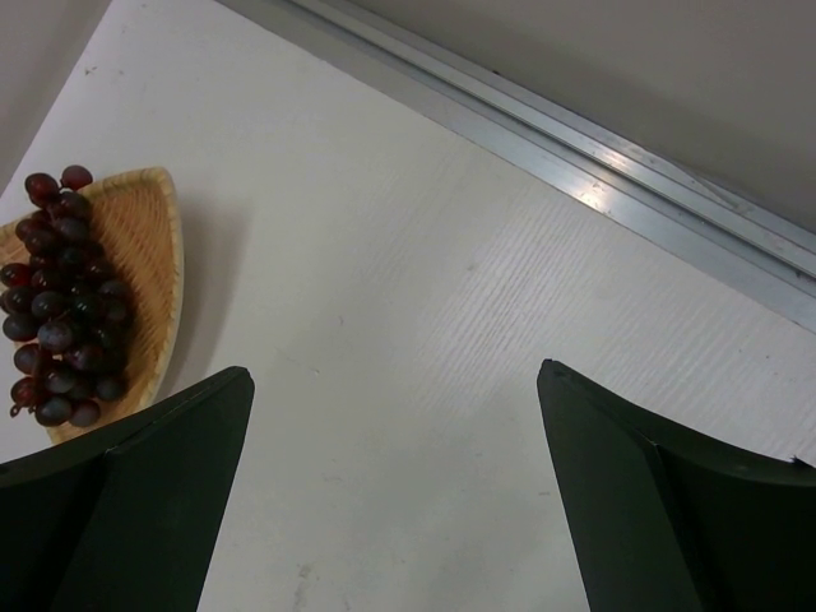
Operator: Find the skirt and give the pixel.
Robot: I can't see the skirt here.
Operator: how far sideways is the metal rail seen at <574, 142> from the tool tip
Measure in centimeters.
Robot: 10.8 centimetres right
